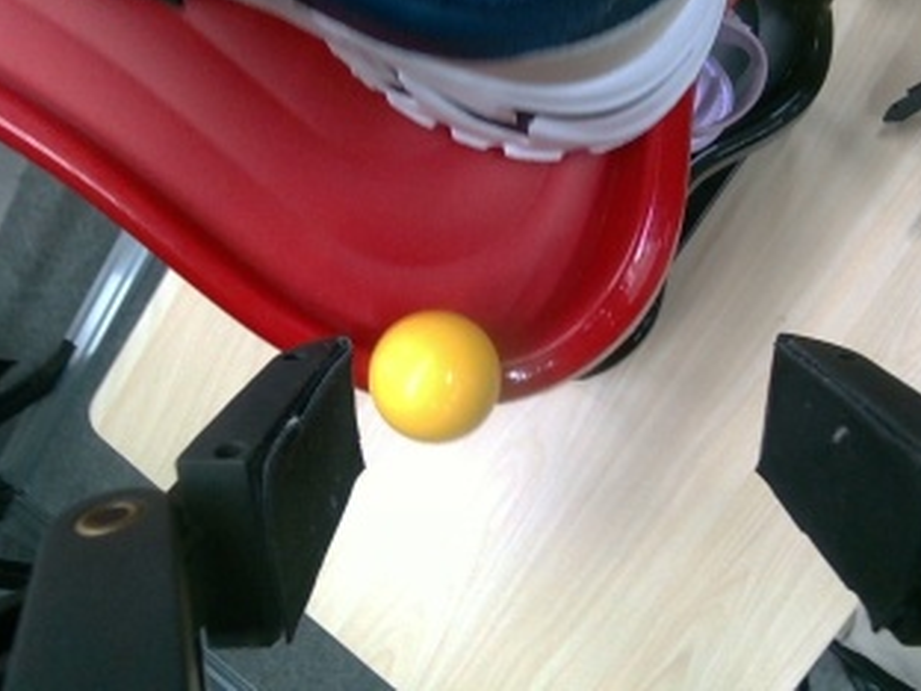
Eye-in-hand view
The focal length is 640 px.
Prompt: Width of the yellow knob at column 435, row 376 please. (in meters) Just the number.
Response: 0.030

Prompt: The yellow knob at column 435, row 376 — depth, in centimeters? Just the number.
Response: 14.1

